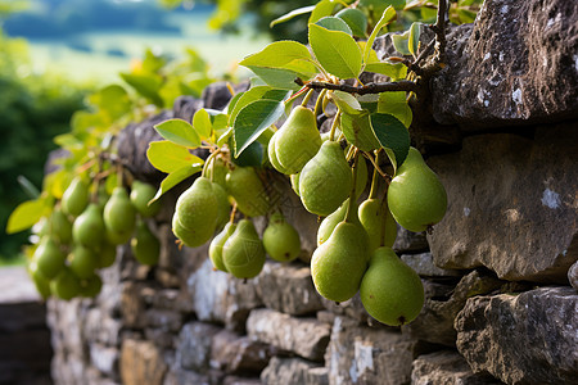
Q1. Not the length, the width: how wide is the hanging pear located at (341, 262)? Report lengths in millimetres. Answer in JSON.
A1. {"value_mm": 49}

Q2. Set the gripper width for the green pear located at (416, 194): how wide is it? Report lengths in millimetres. Answer in JSON.
A2. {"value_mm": 51}

Q3. Measure the straight-line distance from the stone block located at (289, 333) to the pear cluster located at (91, 238). Report lengths in millimetres. Answer in JSON.
A3. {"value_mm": 399}

Q4. Measure the pear cluster located at (91, 238) for me, longest side. Report lengths in millimetres. Answer in JSON.
A4. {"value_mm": 259}

Q5. What is the distance between the twig located at (361, 87) and the hanging pear located at (341, 262), measured point to point? Report lengths in millimetres. Answer in JSON.
A5. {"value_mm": 162}

Q6. What depth would a depth sensor at the camera report for the green pear located at (416, 194)? Report lengths in millimetres. Answer in JSON.
A6. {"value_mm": 835}

